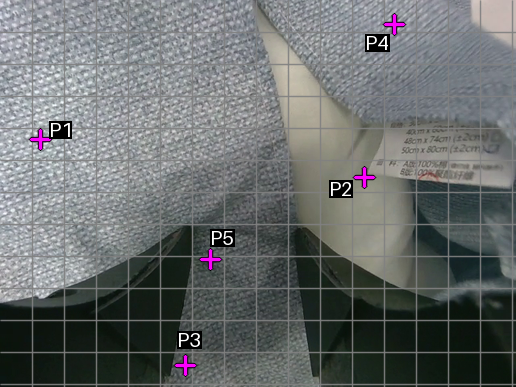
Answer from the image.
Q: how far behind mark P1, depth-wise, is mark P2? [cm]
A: 2.5
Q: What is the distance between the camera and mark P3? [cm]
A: 15.8
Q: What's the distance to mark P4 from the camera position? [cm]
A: 13.2
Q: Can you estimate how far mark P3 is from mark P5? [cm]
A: 5.7
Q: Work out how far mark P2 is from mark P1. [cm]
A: 14.7
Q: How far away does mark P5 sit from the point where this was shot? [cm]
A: 15.3
